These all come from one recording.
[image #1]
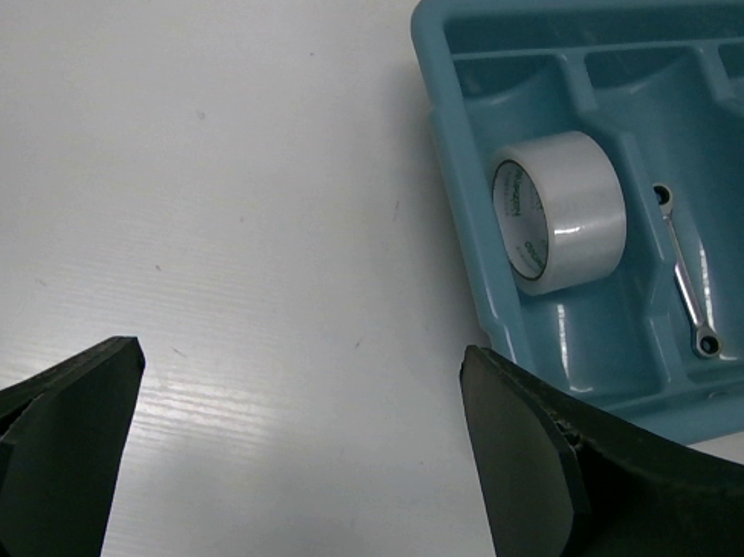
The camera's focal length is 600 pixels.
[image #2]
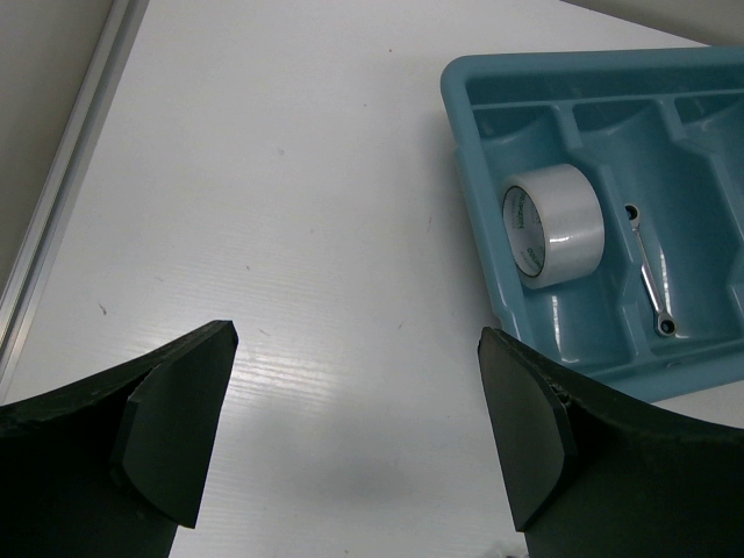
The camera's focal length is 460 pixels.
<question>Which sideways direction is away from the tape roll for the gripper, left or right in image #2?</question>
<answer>Left</answer>
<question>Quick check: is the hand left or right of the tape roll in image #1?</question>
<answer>Left</answer>
